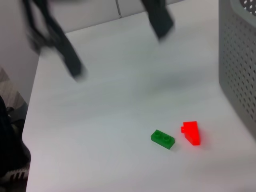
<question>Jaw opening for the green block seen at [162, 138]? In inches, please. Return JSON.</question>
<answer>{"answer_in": 0.7}</answer>
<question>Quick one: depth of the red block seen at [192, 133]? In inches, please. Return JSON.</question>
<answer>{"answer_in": 13.0}</answer>
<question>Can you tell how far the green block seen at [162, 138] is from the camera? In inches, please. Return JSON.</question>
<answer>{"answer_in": 13.4}</answer>
